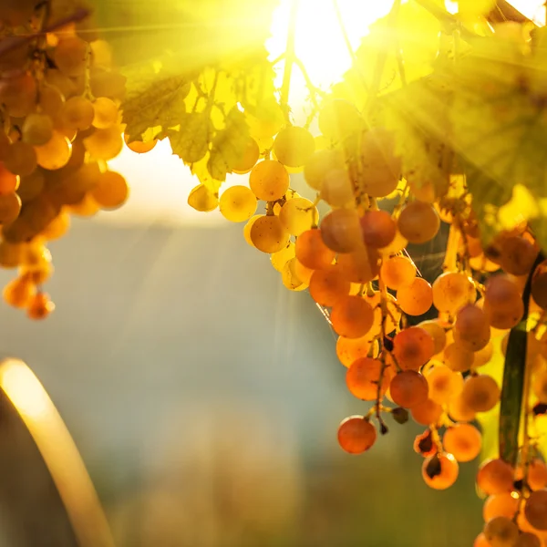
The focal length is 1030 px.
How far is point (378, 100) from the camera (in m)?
0.352
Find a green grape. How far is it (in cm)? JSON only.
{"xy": [294, 146], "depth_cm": 37.6}
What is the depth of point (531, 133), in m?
0.340
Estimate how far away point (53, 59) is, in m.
0.399
